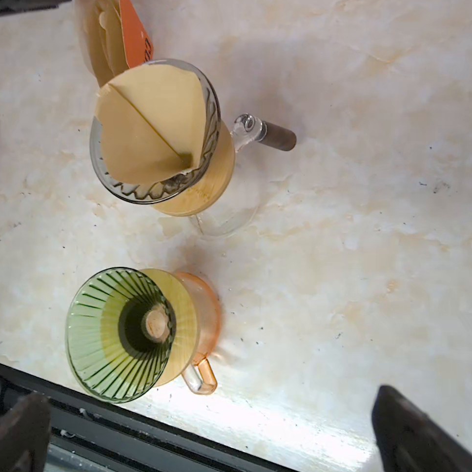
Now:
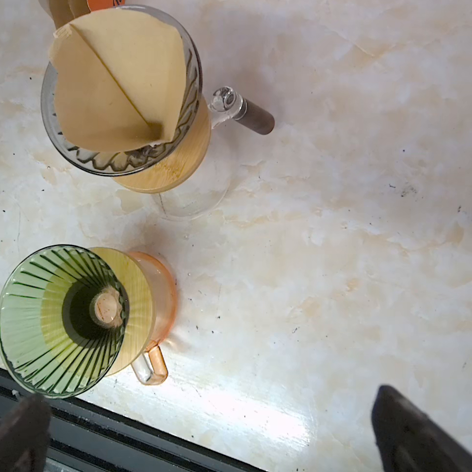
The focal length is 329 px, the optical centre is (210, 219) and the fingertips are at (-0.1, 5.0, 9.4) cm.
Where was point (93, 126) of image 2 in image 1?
[132, 163]
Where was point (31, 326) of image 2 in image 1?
[93, 342]
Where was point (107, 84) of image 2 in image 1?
[142, 127]
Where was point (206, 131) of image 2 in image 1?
[230, 155]
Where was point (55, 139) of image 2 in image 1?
[103, 178]
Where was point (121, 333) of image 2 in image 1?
[169, 343]
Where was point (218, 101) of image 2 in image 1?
[239, 127]
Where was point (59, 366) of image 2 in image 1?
[118, 376]
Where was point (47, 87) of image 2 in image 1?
[93, 137]
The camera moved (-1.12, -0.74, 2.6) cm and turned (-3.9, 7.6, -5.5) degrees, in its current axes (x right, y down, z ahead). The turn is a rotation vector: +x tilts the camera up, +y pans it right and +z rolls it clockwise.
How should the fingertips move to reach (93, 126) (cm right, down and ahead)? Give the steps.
Match in image 1: (132, 163)
Lens distortion: small
Without the rotation = (132, 163) rotated by (3.9, -7.6, 5.5) degrees = (90, 127)
Shift in x = 90 - 93 = -3 px, too small to triangulate
Depth ≈ 22.7 cm
Right of the camera ≈ -8.0 cm
Down from the camera ≈ -6.0 cm
From the fingertips = (right, down, depth) - fingertips = (-8.0, -6.0, 22.7) - (-0.1, 5.0, 9.4) = (-7.9, -11.0, 13.3) cm
Between the fingers? no
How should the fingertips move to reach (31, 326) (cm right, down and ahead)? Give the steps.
Match in image 1: (93, 342)
Lens distortion: small, but non-square pixels can throw off triangulation
Depth ≈ 25.1 cm
Right of the camera ≈ -13.6 cm
Down from the camera ≈ 7.7 cm
From the fingertips = (right, down, depth) - fingertips = (-13.6, 7.7, 25.1) - (-0.1, 5.0, 9.4) = (-13.5, 2.7, 15.7) cm
Between the fingers? no
